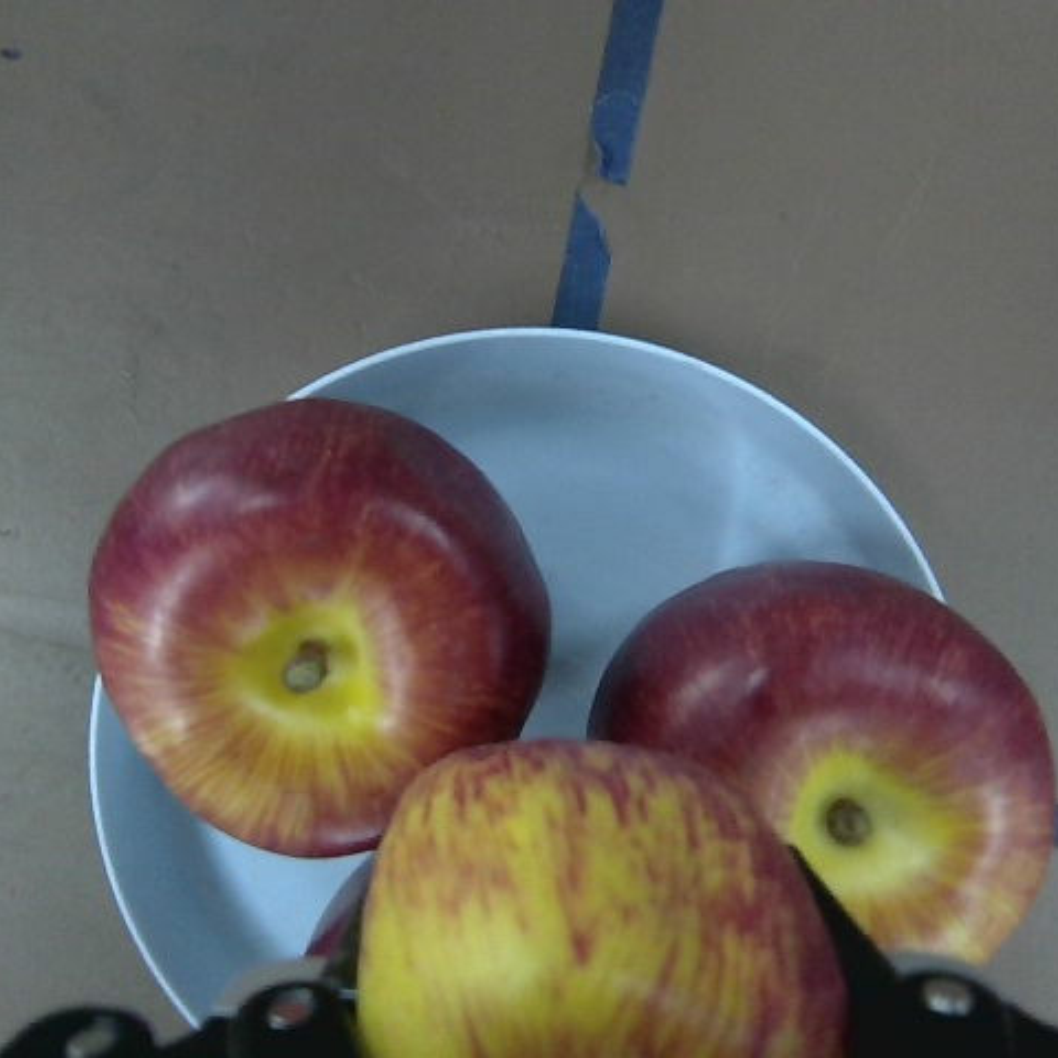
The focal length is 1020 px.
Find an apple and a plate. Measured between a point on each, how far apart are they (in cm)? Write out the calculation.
Apple: pixel (322, 611), depth ≈ 15.8 cm
Plate: pixel (651, 472), depth ≈ 21.7 cm
Gap in the image plane ≈ 6.4 cm
Depth gap = 21.7 - 15.8 = 5.9 cm
Distance = √(gap in the image plane² + depth gap²) = √(6.4² + 5.9²) = 8.7 cm
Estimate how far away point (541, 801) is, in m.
0.122
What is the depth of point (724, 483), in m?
0.217
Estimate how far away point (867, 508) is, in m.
0.206
